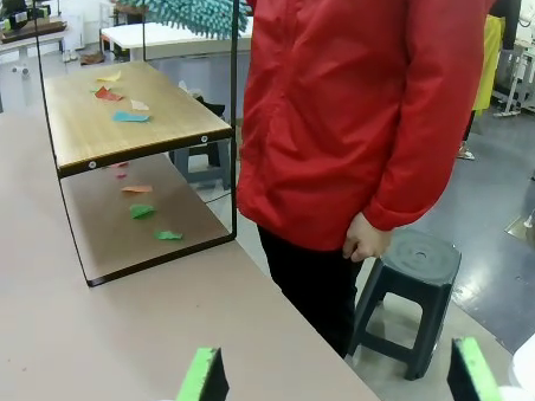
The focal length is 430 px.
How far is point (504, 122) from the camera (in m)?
3.95
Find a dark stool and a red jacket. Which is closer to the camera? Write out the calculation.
Dark stool: pixel (418, 270), depth ≈ 127.4 cm
Red jacket: pixel (368, 41), depth ≈ 56.8 cm
Comparison: 56.8 < 127.4
Closer to the camera: red jacket
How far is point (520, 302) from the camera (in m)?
1.80
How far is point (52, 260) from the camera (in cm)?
49.0
